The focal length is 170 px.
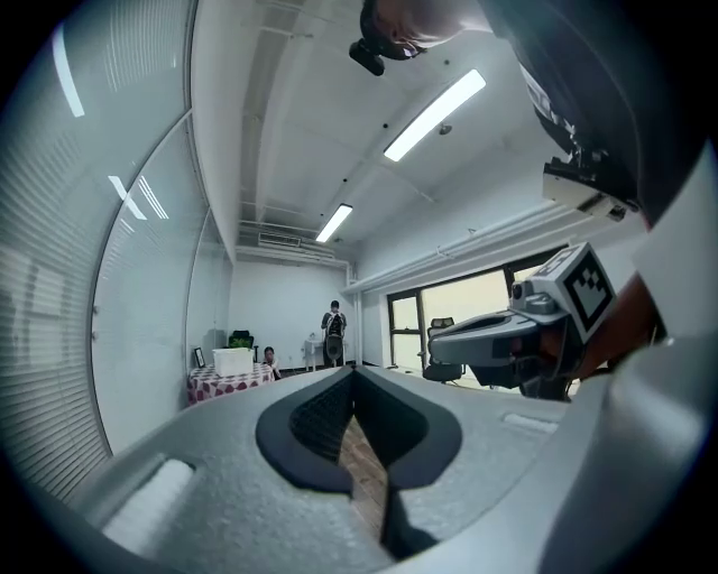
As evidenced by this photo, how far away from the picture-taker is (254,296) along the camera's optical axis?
3576 mm

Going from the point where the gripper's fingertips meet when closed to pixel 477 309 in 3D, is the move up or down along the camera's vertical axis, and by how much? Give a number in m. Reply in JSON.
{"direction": "down", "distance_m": 0.345}

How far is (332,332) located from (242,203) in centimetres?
316.7

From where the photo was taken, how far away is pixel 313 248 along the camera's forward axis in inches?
160.20

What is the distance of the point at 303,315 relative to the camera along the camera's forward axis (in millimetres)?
4103

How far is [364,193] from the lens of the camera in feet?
9.32

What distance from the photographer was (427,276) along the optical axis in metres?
3.14

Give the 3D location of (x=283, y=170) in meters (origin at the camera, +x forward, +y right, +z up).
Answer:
(2.285, -1.163, 1.843)

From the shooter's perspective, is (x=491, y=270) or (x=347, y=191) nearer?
(x=491, y=270)

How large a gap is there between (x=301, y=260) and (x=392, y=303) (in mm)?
2474

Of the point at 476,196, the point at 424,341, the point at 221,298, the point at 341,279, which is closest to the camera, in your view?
the point at 476,196

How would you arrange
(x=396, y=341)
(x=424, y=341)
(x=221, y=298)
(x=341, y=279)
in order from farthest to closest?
(x=341, y=279) → (x=396, y=341) → (x=424, y=341) → (x=221, y=298)

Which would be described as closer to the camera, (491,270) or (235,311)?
(491,270)

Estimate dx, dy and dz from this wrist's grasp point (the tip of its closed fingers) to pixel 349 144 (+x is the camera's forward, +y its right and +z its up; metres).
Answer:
(1.830, -0.099, 2.019)

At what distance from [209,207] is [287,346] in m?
3.29

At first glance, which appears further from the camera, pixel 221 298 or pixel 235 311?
pixel 235 311

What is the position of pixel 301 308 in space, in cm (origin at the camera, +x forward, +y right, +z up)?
(410.9, -137.2, -57.7)

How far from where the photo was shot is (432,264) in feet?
8.84

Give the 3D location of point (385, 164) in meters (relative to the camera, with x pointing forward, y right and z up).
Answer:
(2.209, 0.440, 1.833)

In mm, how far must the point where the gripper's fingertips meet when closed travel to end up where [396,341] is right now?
4099

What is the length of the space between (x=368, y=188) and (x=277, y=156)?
1.57m

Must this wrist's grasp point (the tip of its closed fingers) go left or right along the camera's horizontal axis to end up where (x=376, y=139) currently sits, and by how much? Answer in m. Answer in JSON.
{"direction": "right", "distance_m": 0.268}

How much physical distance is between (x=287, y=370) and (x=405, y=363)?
9.058 feet

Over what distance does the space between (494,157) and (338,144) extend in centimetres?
225.3

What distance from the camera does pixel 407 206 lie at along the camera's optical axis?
3.18 metres

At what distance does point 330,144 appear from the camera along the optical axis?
193.1 centimetres

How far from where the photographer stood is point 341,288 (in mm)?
4832
